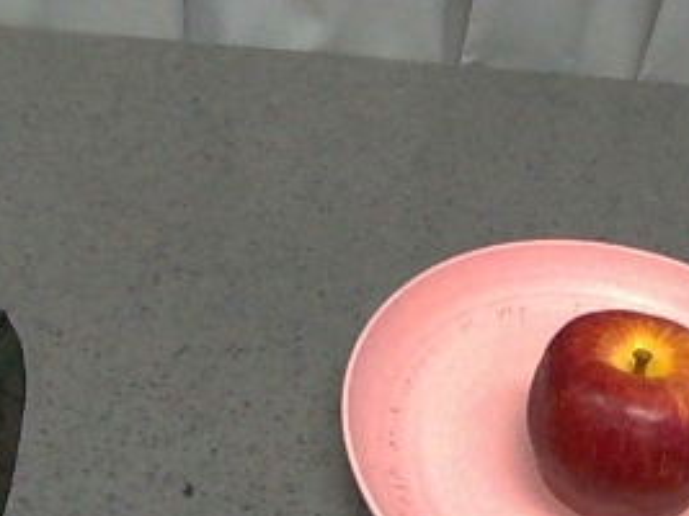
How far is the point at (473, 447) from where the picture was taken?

453 millimeters.

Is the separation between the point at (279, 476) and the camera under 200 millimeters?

Nope.

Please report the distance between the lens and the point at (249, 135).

650 millimeters.

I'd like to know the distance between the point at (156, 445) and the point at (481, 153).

296 millimeters.

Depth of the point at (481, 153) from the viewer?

648 millimeters.

